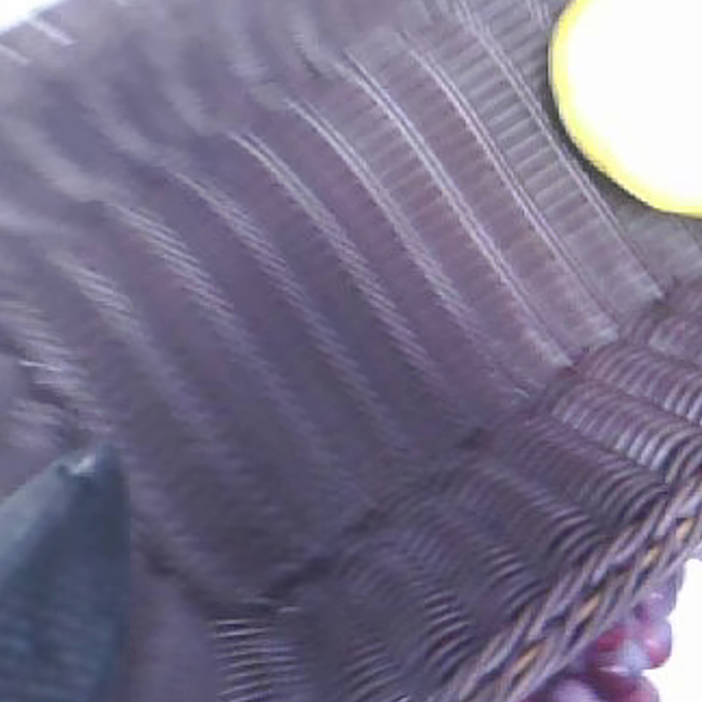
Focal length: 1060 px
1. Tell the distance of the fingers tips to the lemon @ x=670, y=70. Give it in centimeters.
29.5 cm
